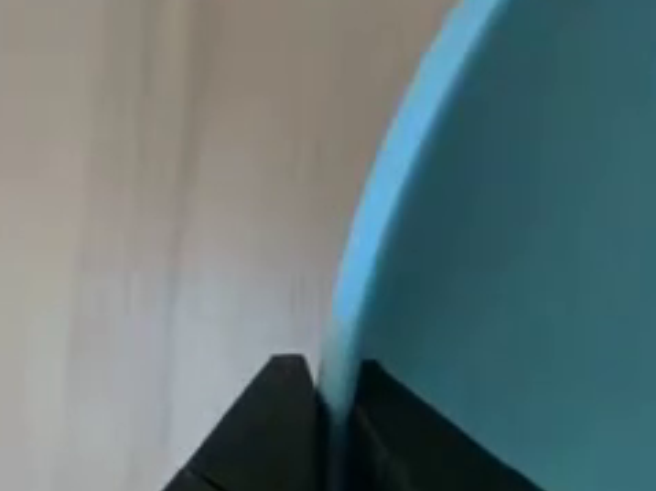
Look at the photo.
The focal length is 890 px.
- distant one of the point at 520,456, the point at 72,341: The point at 72,341.
- distant one of the point at 23,303, the point at 201,462: The point at 23,303.
- distant one of the point at 168,377, the point at 459,434: The point at 168,377.
- the point at 207,390 z-depth: 0.188 metres.
- the point at 201,462 / the point at 207,390 distance: 0.115 metres.
- the point at 23,303–the point at 72,341 distance: 0.013 metres.
- est. distance the point at 520,456 to the point at 168,377: 0.087 metres.
